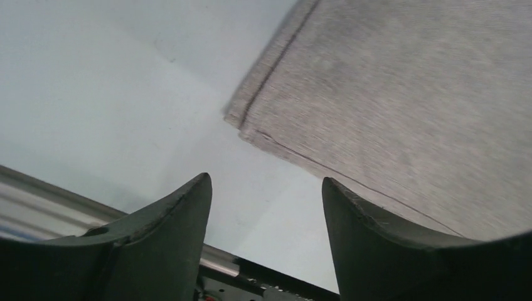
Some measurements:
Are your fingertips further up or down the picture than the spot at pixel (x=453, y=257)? up
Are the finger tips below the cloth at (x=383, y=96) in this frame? yes
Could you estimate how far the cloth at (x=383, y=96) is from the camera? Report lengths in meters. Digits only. 0.181
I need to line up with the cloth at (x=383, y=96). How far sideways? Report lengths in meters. right: 0.080
